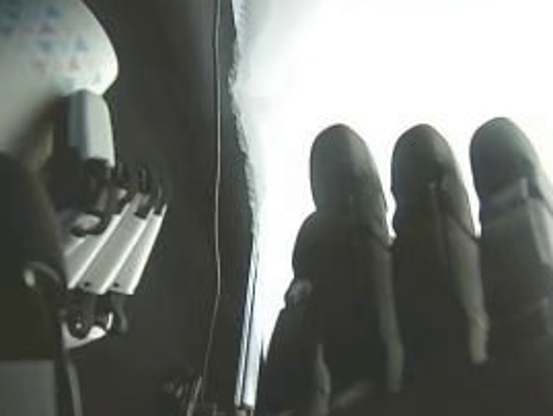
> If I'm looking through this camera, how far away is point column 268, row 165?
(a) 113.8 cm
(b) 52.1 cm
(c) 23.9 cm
b
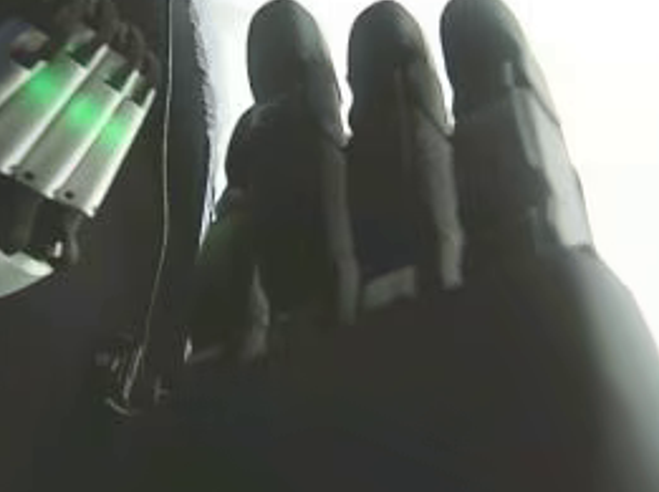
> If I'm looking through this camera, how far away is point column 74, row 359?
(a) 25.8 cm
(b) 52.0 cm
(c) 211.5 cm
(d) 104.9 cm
b
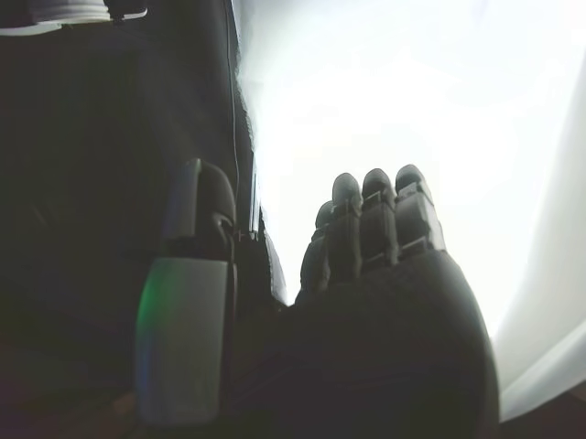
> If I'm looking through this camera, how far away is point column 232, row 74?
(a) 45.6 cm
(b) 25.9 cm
a
